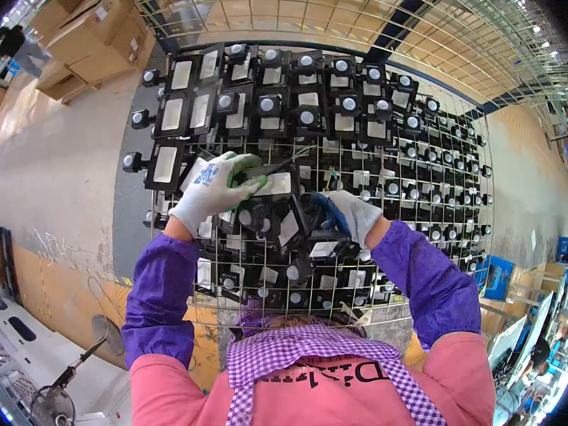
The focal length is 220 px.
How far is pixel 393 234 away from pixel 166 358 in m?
0.36

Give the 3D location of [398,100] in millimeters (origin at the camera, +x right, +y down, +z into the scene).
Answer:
(277, -269, 423)

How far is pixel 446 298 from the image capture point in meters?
0.24

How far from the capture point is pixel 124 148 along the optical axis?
1175 mm

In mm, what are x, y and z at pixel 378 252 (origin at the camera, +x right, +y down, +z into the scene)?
(148, 62, 317)

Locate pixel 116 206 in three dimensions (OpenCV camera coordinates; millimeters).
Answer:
(-1149, -51, 1182)

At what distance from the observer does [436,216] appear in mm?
568

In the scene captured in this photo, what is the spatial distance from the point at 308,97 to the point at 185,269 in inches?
15.42

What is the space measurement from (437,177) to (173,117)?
0.73 meters

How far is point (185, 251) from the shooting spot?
27.7 centimetres

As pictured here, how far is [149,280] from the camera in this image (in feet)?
0.83

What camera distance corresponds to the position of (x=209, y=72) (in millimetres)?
411

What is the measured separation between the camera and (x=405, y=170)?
0.53m

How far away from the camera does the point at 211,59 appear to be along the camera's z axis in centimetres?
40.9

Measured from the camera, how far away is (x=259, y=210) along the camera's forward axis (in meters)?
0.33
